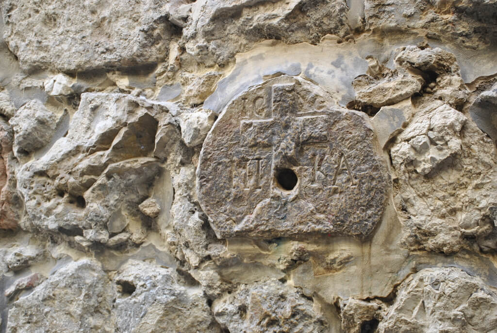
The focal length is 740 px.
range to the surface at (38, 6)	1937 millimeters
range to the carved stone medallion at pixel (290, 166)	1530 millimeters
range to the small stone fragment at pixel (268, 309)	1527 millimeters
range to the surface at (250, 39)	1694 millimeters
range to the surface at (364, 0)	1603 millimeters
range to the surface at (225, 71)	1723 millimeters
